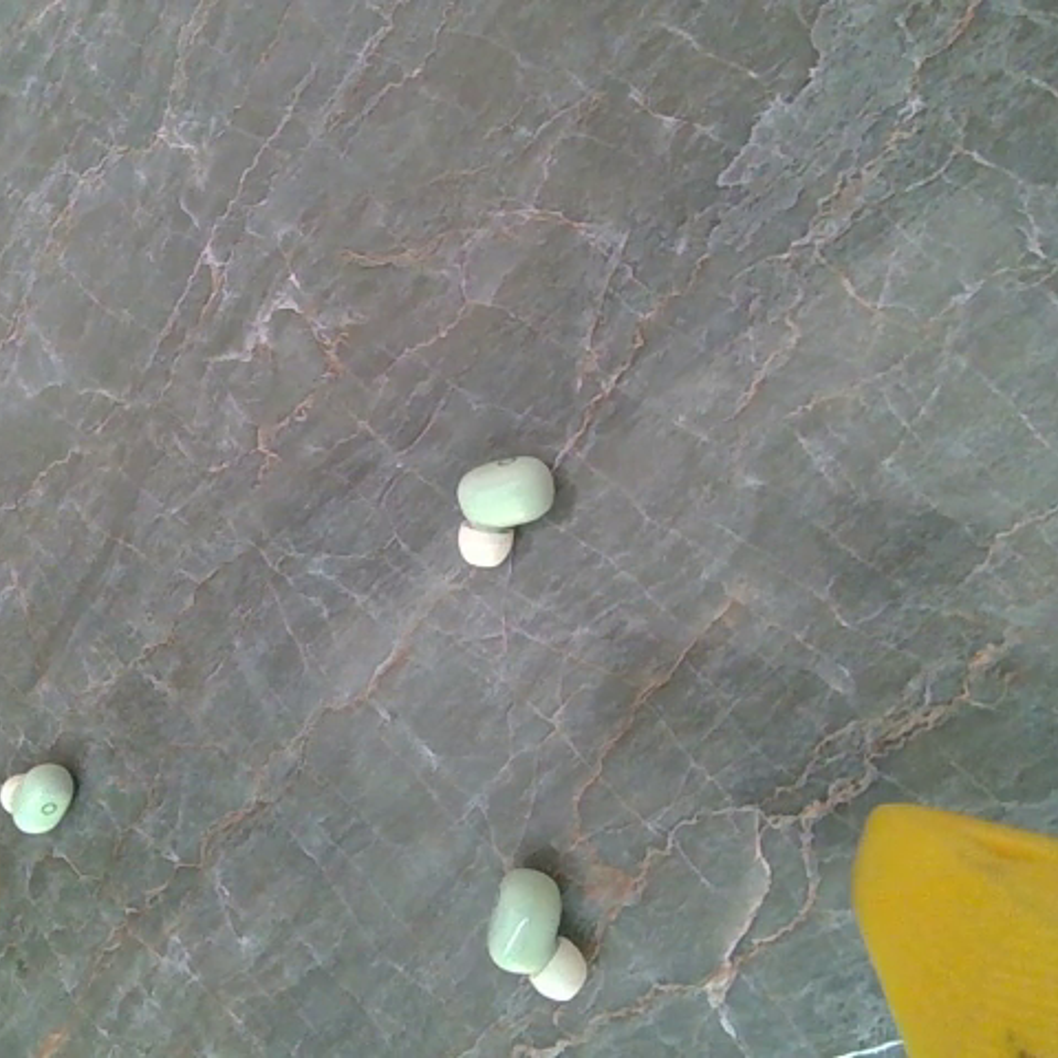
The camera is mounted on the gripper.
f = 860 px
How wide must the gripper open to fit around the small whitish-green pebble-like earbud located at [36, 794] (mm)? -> approx. 20 millimetres
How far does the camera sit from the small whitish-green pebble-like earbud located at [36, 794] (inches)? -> approx. 9.9 inches
